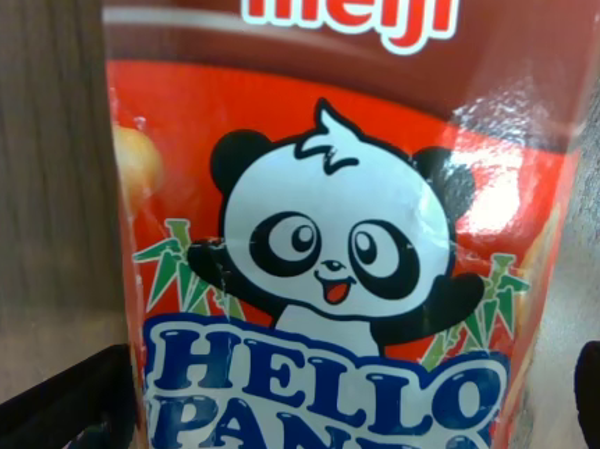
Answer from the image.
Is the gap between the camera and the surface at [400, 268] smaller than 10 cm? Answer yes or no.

Yes

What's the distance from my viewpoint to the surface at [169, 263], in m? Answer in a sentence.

The surface at [169, 263] appears at a camera distance of 0.071 m.

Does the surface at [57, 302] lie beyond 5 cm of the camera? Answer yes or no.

Yes

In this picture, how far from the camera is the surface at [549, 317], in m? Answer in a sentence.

The surface at [549, 317] lies at roughly 0.103 m from the camera.

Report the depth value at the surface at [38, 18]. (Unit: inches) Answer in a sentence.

From the lens, the surface at [38, 18] is about 3.8 in away.

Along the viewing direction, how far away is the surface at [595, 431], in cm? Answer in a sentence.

In this image, the depth of the surface at [595, 431] is roughly 8.3 cm.

